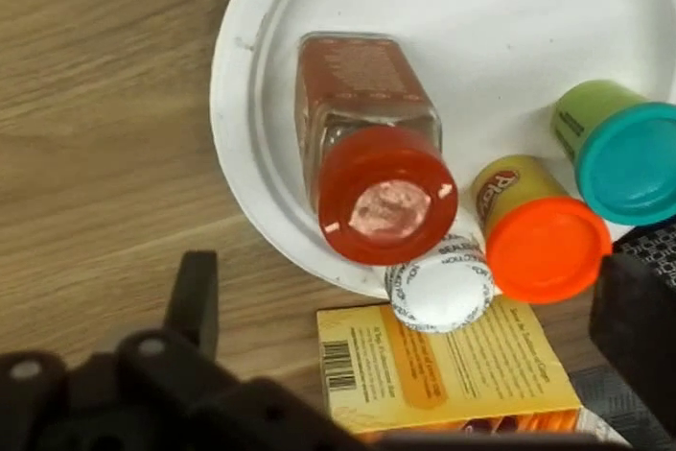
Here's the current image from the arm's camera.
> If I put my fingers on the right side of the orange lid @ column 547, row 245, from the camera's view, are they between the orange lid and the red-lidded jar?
no
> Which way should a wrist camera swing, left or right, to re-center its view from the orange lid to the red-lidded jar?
left
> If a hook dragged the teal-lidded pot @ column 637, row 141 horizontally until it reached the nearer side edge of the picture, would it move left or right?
right
